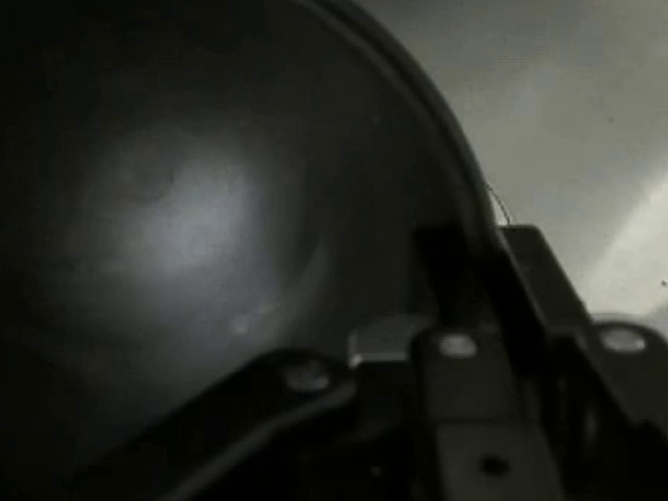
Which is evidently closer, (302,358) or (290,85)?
(302,358)

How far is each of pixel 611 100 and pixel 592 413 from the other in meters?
0.282

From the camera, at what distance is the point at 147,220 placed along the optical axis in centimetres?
20.5

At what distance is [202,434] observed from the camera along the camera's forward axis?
11.2cm

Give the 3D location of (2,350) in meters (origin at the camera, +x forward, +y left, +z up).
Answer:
(0.205, 0.064, -0.019)

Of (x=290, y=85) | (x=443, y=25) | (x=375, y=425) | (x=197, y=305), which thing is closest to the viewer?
(x=375, y=425)

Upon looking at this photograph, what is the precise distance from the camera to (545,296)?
0.142m

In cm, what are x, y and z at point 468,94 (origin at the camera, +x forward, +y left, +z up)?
(38.0, -4.7, 5.6)

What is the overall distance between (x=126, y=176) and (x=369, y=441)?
0.094m

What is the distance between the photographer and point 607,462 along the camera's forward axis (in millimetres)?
118

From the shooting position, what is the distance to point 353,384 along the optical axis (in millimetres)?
123

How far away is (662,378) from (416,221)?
0.230ft

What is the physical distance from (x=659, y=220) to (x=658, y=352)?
0.301 metres

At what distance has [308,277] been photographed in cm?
20.5

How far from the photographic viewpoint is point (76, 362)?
21.0 cm

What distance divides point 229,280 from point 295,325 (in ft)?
0.051

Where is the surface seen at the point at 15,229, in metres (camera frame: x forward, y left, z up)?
(0.200, 0.060, 0.004)

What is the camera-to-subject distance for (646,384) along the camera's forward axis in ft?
0.383

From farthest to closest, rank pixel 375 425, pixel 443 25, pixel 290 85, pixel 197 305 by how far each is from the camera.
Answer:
pixel 443 25
pixel 197 305
pixel 290 85
pixel 375 425

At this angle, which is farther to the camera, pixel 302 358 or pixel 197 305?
pixel 197 305

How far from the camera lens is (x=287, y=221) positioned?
0.202 metres

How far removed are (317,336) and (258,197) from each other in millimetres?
29
